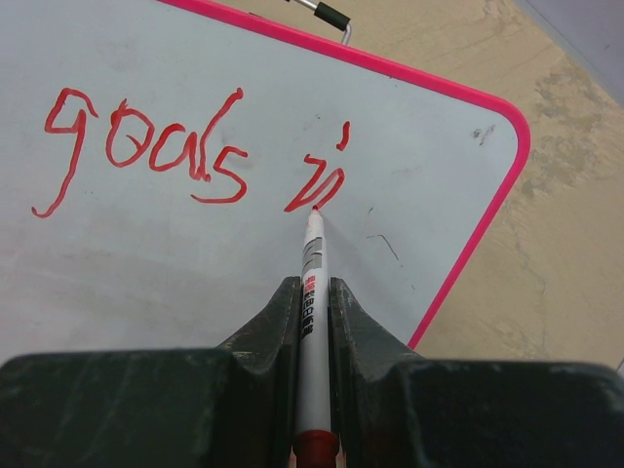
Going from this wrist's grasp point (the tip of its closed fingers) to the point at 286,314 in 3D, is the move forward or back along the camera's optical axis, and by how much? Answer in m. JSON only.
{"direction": "back", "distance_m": 0.045}

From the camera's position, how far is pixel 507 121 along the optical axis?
174 millimetres

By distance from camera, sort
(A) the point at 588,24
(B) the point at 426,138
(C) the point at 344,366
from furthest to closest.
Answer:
(A) the point at 588,24 → (B) the point at 426,138 → (C) the point at 344,366

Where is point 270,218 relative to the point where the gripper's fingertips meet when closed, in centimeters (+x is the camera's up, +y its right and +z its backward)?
(2.9, -2.5, -5.5)

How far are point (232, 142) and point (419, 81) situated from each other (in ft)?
0.296

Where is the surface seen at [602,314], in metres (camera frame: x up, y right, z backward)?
(-0.076, 0.288, -0.386)

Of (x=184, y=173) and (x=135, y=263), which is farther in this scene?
(x=135, y=263)

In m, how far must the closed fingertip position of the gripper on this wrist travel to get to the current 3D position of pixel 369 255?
0.068

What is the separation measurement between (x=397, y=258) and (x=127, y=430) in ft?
0.622

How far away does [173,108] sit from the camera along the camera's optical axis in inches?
6.95

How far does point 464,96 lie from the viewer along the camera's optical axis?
6.66 inches

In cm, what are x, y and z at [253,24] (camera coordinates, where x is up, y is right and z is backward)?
(8.9, -2.8, -15.8)

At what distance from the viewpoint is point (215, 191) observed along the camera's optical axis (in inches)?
7.78

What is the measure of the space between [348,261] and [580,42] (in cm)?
44.0

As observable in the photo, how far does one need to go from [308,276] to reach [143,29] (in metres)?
0.125

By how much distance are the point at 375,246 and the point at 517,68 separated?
34.7cm

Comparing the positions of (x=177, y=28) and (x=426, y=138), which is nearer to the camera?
(x=177, y=28)

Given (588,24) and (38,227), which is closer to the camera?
(38,227)

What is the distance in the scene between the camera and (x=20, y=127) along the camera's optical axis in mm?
182

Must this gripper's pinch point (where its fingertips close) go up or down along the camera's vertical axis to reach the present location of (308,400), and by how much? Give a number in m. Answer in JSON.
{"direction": "down", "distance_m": 0.020}

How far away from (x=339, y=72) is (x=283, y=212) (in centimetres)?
7.4

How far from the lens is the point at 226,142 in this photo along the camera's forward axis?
0.184 meters

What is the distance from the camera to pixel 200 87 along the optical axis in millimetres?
171

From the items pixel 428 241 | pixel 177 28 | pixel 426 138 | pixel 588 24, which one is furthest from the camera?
pixel 588 24

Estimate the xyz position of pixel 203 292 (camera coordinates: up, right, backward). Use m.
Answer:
(-0.031, -0.070, -0.231)

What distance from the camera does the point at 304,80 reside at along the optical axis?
0.169m

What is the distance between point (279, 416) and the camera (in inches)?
2.59
